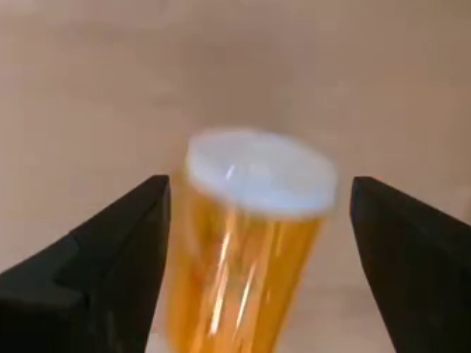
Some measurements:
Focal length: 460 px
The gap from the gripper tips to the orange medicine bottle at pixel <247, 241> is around two centimetres.
